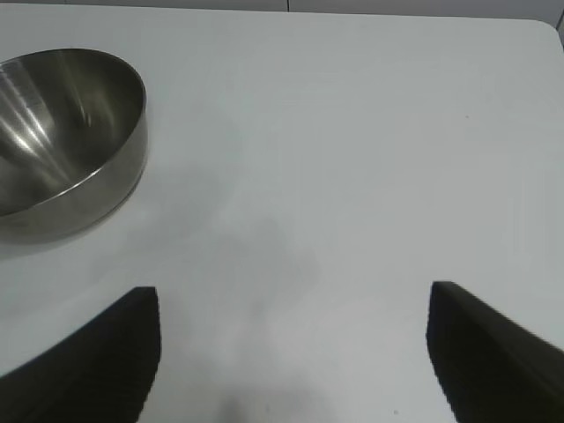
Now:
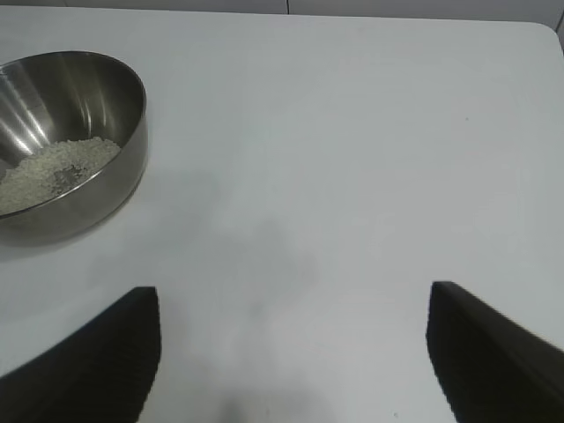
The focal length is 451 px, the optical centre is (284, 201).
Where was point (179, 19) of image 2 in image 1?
[179, 17]
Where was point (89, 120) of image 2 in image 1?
[89, 118]
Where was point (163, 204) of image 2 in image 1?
[163, 202]
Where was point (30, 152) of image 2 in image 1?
[30, 150]
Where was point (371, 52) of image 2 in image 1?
[371, 50]
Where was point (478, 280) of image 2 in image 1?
[479, 278]
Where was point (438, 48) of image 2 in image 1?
[438, 45]
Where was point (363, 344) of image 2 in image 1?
[363, 341]
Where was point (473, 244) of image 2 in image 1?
[473, 242]
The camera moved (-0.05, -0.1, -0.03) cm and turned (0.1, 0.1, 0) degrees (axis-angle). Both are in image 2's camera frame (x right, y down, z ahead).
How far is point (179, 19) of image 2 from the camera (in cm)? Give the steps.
Same point in image 1: (179, 17)
Lens distortion: small
Corrected for the turn = (179, 17) rotated by (-0.1, -0.1, 0) degrees = (178, 18)
Parallax in x = 178 − 179 = -1 px, too small to triangulate
Depth ≈ 69.0 cm
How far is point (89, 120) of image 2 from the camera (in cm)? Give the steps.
Same point in image 1: (89, 118)
Lens distortion: small
Corrected for the turn = (89, 118) rotated by (-0.1, -0.1, 0) degrees = (88, 119)
Parallax in x = 88 − 89 = -1 px, too small to triangulate
Depth ≈ 50.7 cm
